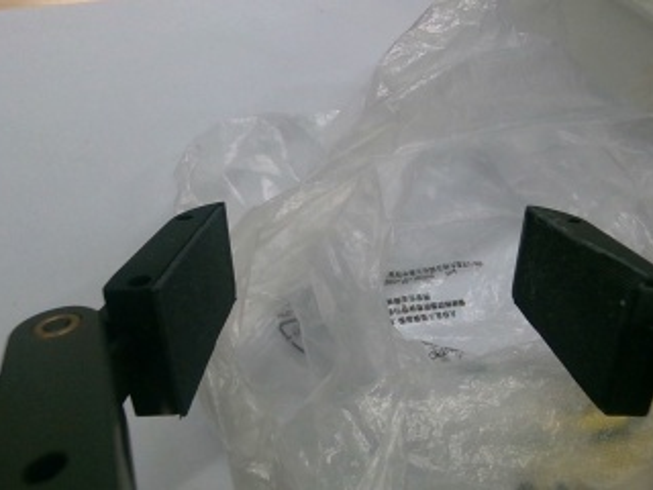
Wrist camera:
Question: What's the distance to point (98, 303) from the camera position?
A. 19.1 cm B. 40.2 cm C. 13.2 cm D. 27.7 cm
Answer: A

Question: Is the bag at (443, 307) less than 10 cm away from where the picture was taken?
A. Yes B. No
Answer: B

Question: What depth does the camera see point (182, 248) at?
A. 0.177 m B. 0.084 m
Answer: B

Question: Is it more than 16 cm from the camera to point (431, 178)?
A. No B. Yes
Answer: B

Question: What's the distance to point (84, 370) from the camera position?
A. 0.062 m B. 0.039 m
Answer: A

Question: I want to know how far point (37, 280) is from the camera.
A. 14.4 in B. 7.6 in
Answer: B

